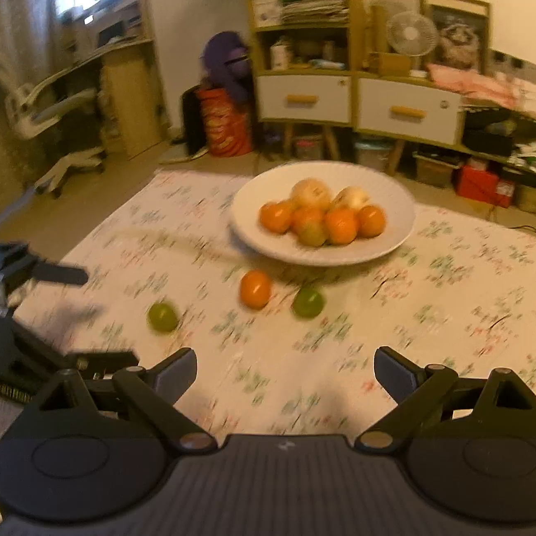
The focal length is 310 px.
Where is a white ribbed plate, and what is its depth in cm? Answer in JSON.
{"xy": [272, 185], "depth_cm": 38.7}
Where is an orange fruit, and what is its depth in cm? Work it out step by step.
Pixel: (371, 216)
Edge pixels: (369, 205), (373, 236)
Size in the image = √((373 - 369)² + (236 - 205)²) = 31 px
Actual size ≈ 3.3 cm
Distance = focal length · actual size / size in the image = 310 · 3.3 / 31 = 33.0 cm
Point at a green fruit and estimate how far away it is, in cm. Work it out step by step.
Pixel: (309, 302)
Edge pixels: (300, 317), (316, 290)
Size in the image = √((316 - 300)² + (317 - 290)²) = 31 px
Actual size ≈ 2.7 cm
Distance = focal length · actual size / size in the image = 310 · 2.7 / 31 = 27.0 cm
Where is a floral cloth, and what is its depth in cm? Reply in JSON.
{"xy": [474, 296], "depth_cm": 26.7}
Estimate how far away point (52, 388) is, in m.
0.065
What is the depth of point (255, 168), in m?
1.225
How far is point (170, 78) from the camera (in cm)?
140.1
